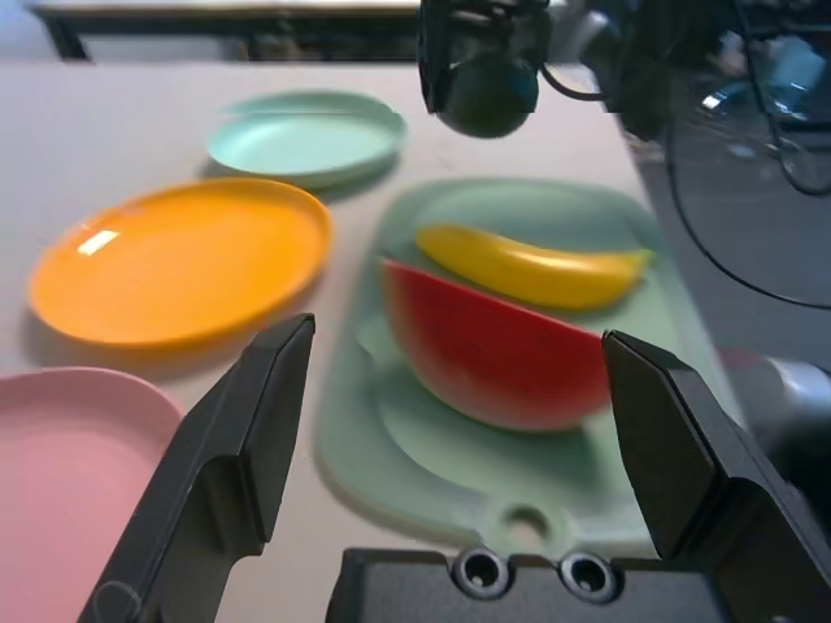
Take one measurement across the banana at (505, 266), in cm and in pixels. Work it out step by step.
True size ≈ 13.7 cm
Opposite edges: (430, 257), (635, 283)
Apparent size = √((635 − 430)² + (283 − 257)²) = 207 px
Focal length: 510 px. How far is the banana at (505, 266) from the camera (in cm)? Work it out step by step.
Depth = focal length × true size ÷ apparent size = 510 × 13.7 ÷ 207 = 33.8 cm
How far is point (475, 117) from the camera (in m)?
0.335
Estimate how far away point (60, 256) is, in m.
0.355
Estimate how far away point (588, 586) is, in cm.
6.0
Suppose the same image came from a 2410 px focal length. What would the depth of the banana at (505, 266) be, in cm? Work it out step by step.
Depth = focal length × true size ÷ apparent size = 2410 × 13.7 ÷ 207 = 159.5 cm
